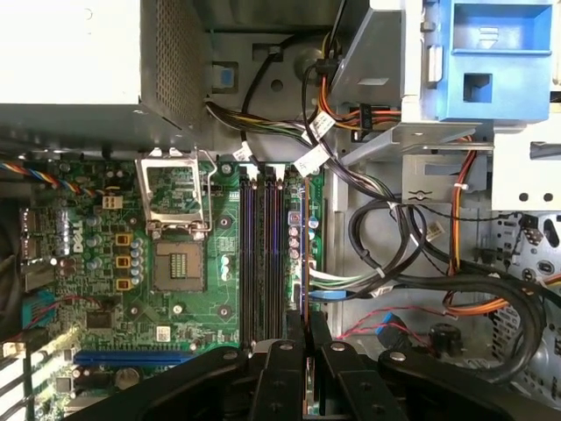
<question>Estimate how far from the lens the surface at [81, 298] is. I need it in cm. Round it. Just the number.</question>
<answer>29</answer>
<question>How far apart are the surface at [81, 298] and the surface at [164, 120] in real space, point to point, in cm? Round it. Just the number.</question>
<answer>20</answer>
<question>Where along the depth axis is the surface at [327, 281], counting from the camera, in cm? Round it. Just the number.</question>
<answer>25</answer>
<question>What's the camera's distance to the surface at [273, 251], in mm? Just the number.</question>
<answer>281</answer>
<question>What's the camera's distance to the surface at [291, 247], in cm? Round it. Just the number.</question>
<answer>28</answer>
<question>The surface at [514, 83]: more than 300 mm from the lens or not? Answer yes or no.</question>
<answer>no</answer>
